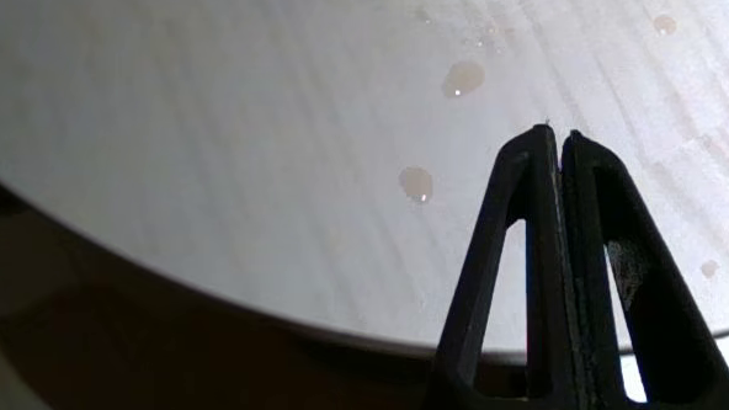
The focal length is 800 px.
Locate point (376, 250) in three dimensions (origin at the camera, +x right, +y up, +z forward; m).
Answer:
(0.004, -0.015, 0.268)

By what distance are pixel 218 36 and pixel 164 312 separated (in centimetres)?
76.6

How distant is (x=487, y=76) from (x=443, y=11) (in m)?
0.031

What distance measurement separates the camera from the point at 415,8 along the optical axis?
0.985ft

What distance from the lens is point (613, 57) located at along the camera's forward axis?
11.48 inches

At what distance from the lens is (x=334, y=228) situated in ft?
0.890

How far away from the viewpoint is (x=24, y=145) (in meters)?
0.284

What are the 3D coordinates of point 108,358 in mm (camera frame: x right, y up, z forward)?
(-295, -180, 992)

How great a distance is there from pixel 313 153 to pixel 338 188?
0.62 inches

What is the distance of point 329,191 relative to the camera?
27.6 cm

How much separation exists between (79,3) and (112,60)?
27mm

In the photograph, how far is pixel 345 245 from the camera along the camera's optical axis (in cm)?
26.9

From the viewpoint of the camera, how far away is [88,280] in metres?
1.022

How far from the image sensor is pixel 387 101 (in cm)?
28.7

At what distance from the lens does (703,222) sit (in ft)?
0.877

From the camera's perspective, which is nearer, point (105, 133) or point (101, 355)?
point (105, 133)

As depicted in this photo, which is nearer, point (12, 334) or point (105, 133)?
point (105, 133)

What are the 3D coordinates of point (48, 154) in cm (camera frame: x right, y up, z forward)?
(-10.3, 1.7, 28.3)

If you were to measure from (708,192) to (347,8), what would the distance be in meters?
0.148

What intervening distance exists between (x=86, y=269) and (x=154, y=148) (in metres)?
0.798
